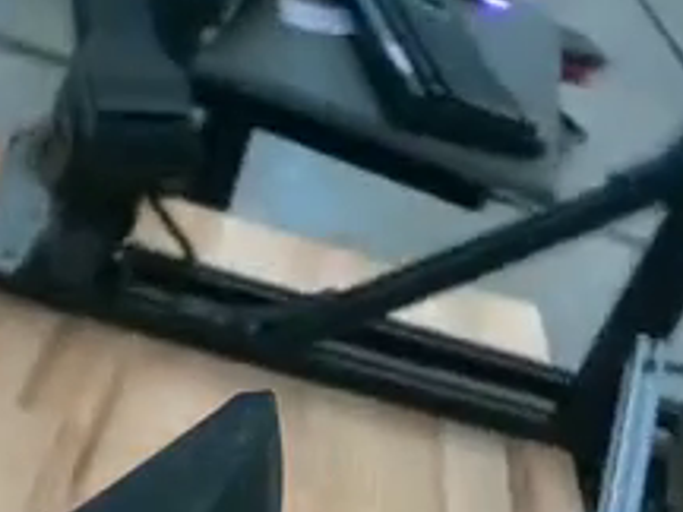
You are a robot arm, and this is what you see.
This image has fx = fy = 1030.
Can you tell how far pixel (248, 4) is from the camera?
I'd say 1067 millimeters.
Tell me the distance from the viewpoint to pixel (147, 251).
725 millimeters, roughly.
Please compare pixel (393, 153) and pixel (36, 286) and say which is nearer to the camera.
The nearer one is pixel (36, 286).
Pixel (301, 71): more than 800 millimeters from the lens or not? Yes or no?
yes
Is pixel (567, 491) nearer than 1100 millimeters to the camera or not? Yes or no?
yes
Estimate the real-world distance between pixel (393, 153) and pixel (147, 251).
Roughly 283 millimeters.
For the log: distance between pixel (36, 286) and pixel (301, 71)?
roughly 396 millimeters
